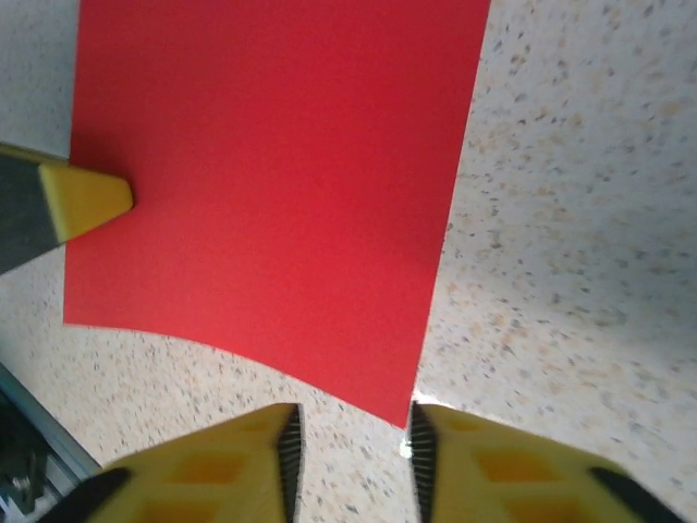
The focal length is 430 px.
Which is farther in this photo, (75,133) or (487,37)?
(75,133)

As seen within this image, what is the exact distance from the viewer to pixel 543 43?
0.138 metres

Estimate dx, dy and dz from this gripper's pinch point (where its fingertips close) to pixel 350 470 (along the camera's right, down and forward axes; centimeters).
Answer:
(-0.1, 5.6, 9.5)

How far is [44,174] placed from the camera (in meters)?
0.177

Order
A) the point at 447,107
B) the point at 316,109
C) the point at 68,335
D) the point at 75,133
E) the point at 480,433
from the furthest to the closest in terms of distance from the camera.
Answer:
the point at 68,335
the point at 75,133
the point at 316,109
the point at 447,107
the point at 480,433

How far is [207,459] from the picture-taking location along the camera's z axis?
71 millimetres

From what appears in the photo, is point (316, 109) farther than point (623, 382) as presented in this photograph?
Yes

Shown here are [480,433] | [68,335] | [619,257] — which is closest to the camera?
[480,433]

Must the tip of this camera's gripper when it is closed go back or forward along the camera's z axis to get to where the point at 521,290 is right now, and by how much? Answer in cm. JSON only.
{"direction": "forward", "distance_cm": 5.3}

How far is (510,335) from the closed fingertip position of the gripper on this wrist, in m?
0.078

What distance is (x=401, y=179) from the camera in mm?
167

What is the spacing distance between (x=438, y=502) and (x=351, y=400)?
4.77 inches

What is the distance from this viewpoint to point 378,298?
0.577ft

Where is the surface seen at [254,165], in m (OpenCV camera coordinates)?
(-0.045, -0.047, 0.199)

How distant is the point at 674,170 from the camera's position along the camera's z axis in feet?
0.399

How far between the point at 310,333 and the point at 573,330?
0.108m

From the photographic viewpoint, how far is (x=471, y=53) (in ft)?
0.497

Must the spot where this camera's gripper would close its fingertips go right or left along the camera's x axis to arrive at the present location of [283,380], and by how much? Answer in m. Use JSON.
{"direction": "left", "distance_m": 0.034}

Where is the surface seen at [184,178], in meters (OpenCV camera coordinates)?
(-0.081, -0.043, 0.207)

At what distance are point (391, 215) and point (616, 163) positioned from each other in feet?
0.255

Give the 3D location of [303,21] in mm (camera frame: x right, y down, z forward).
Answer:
(-20, -106, 183)

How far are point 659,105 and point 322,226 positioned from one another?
0.408 ft

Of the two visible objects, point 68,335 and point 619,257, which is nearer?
point 619,257

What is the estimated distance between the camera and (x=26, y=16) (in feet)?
1.129

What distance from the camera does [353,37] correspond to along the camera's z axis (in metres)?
0.174

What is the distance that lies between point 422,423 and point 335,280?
0.111 meters
